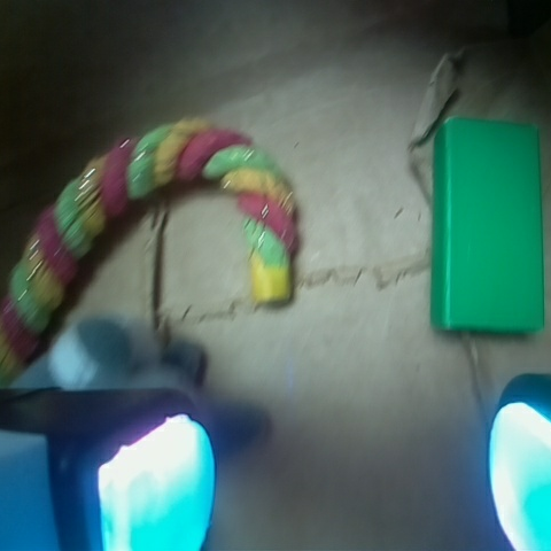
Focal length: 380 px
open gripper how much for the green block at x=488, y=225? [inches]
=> That'd be about 1.2 in.
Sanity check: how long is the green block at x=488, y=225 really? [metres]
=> Approximately 0.062 m.
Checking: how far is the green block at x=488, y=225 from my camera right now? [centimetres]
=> Maybe 10.5 cm.
